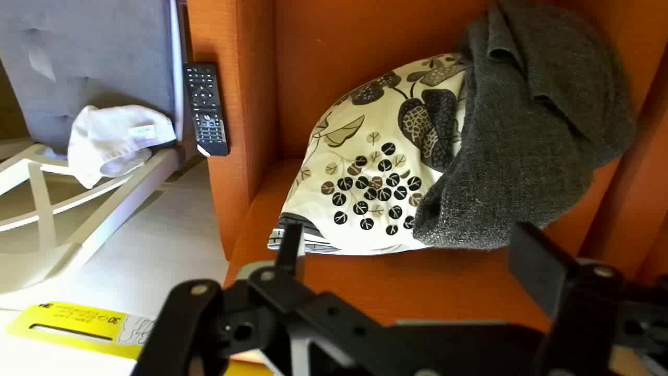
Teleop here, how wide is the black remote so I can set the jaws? 5.5 cm
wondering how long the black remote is 15.9 cm
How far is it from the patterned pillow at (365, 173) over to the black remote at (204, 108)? 29.9 cm
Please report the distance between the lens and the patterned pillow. 56.4 cm
